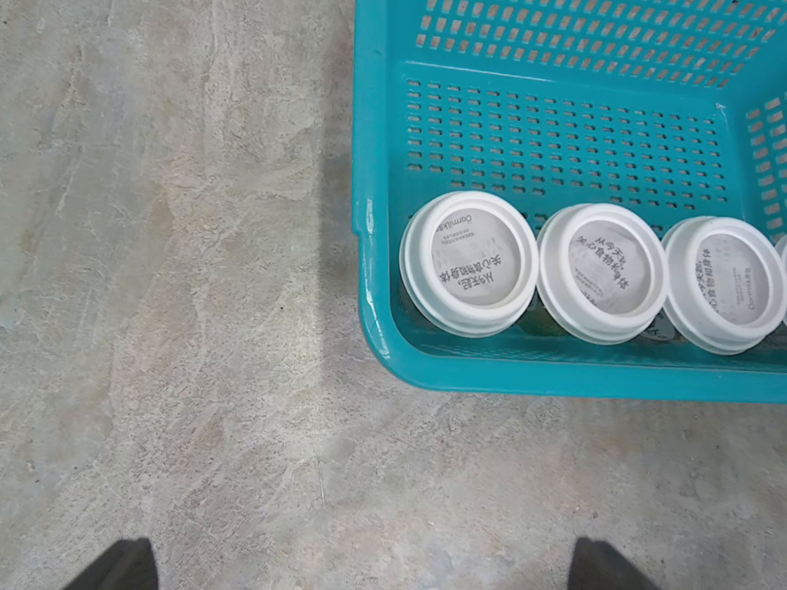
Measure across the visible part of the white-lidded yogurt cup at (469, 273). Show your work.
Actual size ≈ 6.8 cm
Edges: (469, 191), (469, 336)
Size in the image = 336 - 191 = 145 px
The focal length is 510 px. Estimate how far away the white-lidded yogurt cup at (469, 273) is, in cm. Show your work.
Depth = focal length * actual size / size in the image = 510 * 6.8 / 145 = 23.9 cm
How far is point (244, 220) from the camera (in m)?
0.32
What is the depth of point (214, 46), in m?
0.34
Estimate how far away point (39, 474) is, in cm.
26.4
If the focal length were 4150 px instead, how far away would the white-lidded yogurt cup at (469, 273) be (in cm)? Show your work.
Depth = focal length * actual size / size in the image = 4150 * 6.8 / 145 = 194.6 cm
